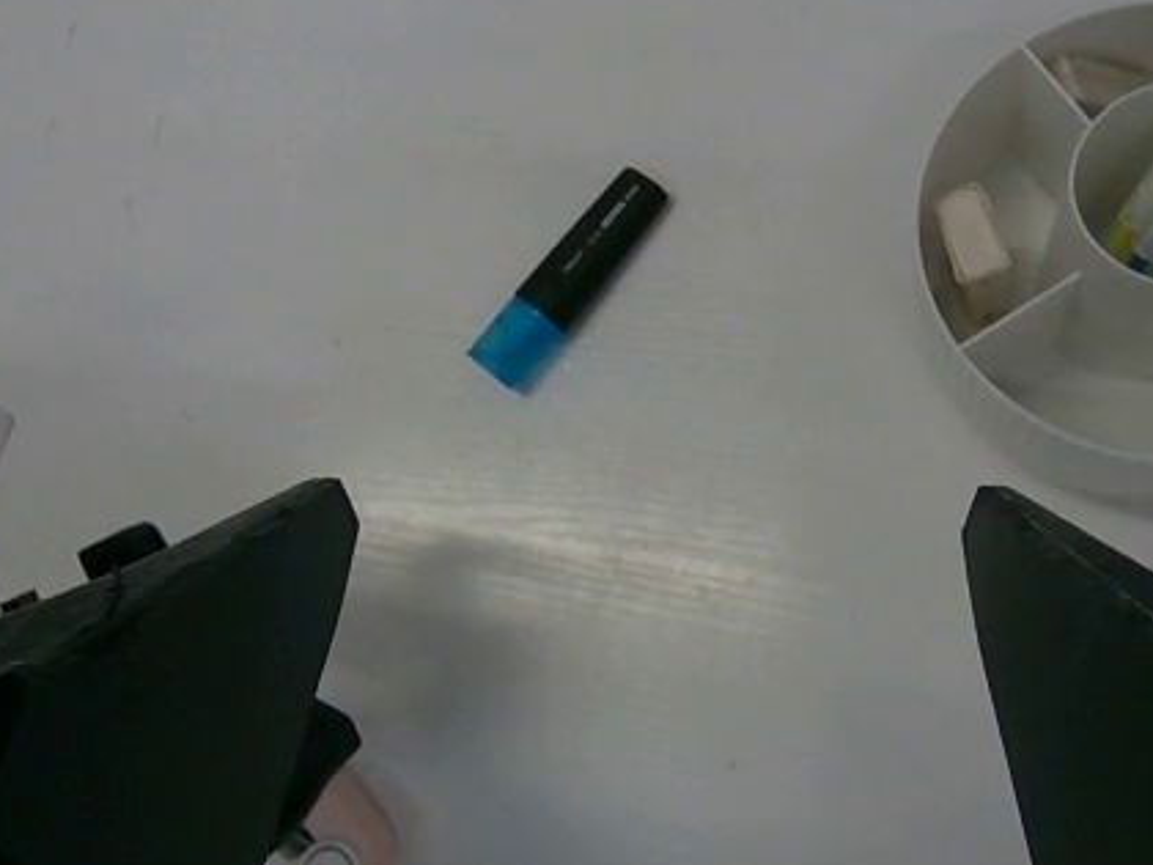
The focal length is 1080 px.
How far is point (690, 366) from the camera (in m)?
0.435
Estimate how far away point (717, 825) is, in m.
0.386
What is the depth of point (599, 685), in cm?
40.9
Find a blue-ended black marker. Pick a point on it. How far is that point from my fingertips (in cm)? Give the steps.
Where the fingertips would meet: pixel (651, 509), depth ~ 14.9 cm
Blue-ended black marker: pixel (525, 336), depth ~ 43.8 cm
Forward = object depth - fingertip depth = 43.8 - 14.9 = 28.9 cm
Right of the fingertips ~ -6.2 cm
Down from the fingertips ~ -3.3 cm
Straight-line distance = sqrt(forward**2 + right**2 + down**2) = sqrt(28.9**2 + (-6.2)**2 + (-3.3)**2) = 29.7 cm
